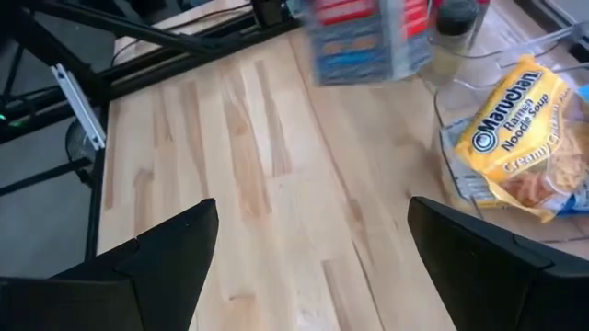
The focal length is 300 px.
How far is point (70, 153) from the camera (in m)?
1.110
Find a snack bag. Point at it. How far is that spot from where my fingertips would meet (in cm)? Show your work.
Where the fingertips would meet: at (321, 214), depth ≈ 10.9 cm
Snack bag: at (522, 145), depth ≈ 26.8 cm
Ahead = object depth - fingertip depth = 26.8 - 10.9 = 15.9 cm
Right of the fingertips ≈ 19.7 cm
Down from the fingertips ≈ -3.5 cm
Total distance = √(ahead² + right² + down²) = √(15.9² + 19.7² + (-3.5)²) = 25.6 cm
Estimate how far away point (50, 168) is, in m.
1.755
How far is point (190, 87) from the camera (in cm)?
55.0
